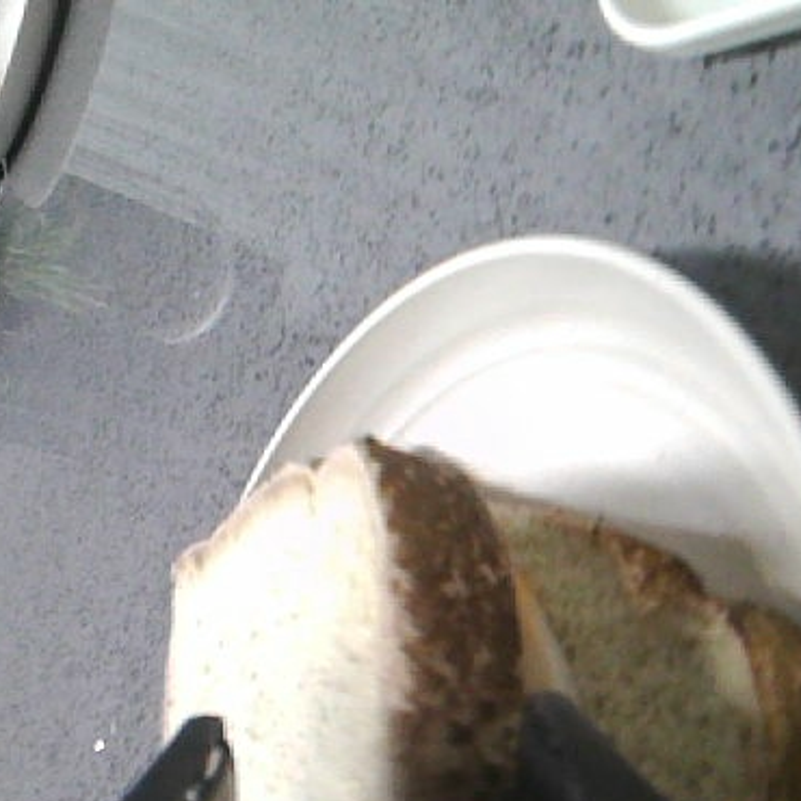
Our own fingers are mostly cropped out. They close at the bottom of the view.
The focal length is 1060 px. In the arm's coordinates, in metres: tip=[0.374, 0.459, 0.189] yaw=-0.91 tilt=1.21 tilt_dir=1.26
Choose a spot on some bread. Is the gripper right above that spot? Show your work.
Bread: at (708, 691)
Where the gripper would land: (456, 798)
Offset right in the picture ≈ 0.004 m
Offset up in the picture ≈ 0.018 m
Picture right, in the arm's axes = (cos(yaw), sin(yaw)) = (cos(-0.91), sin(-0.91)) = (0.614, -0.790)
Picture up, in the arm's axes = (-sin(yaw), cos(yaw)) = (0.790, 0.614)
Move = offset right · picture right + offset up · picture up = 0.004 · (0.614, -0.790) + 0.018 · (0.790, 0.614) = (0.017, 0.008) m
Goal = tip + move = (0.374, 0.459) + (0.017, 0.008) = (0.391, 0.467) m
Length of the move = √(0.017² + 0.008²) = 0.019 m
Lined up (within 0.02 m)? 0.019 < 0.02, so yes
